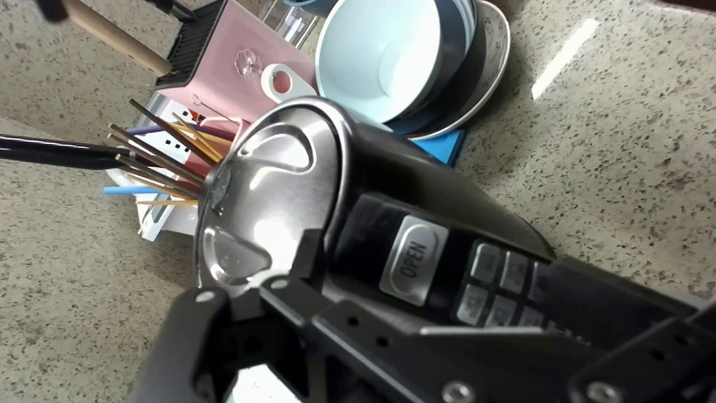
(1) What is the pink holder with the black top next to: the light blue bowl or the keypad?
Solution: The light blue bowl.
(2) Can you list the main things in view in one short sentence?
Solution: I can see a metallic and black appliance with buttons, a pink holder, a bunch of thin sticks, some nested bowls and a speckled counter.
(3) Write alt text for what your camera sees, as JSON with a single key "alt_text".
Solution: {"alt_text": "Tilted view of a speckled countertop with a shiny metallic and black appliance, a pink holder, chopsticks and nested bowls, with black gripper parts in the foreground."}
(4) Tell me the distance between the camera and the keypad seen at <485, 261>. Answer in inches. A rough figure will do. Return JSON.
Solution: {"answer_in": 6}
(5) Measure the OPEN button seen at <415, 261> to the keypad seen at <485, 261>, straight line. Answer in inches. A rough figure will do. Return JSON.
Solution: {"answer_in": 1}
